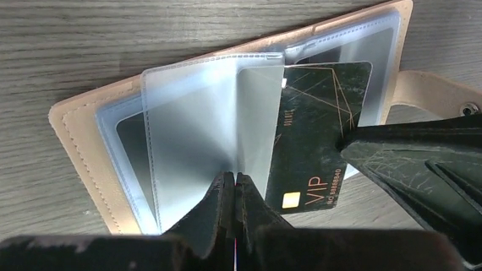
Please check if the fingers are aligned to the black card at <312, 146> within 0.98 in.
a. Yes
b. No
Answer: b
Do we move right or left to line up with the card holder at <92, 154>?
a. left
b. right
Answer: a
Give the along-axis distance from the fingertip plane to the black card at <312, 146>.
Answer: 0.5 in.
